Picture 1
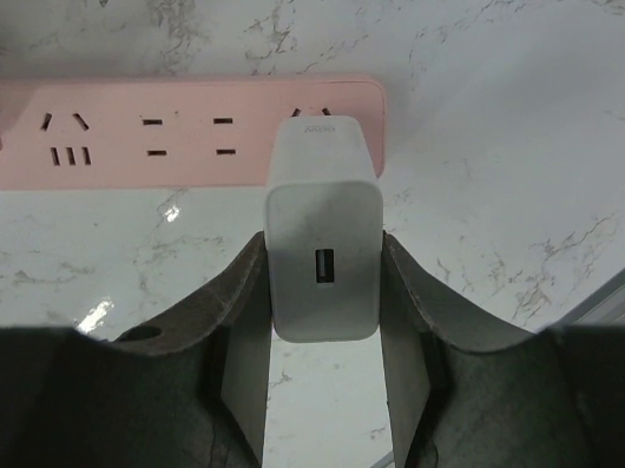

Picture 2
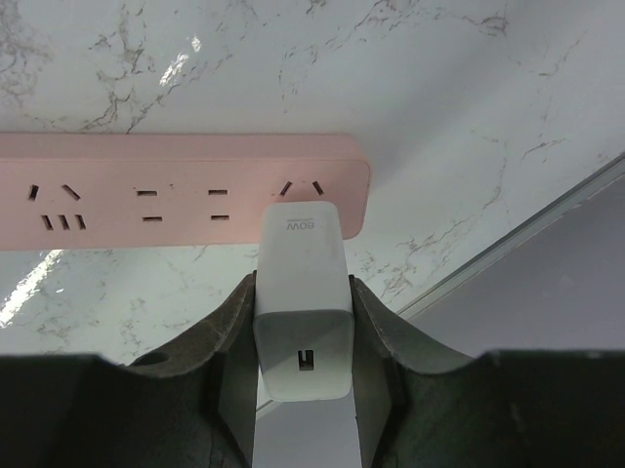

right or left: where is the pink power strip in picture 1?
left
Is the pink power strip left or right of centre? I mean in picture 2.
left
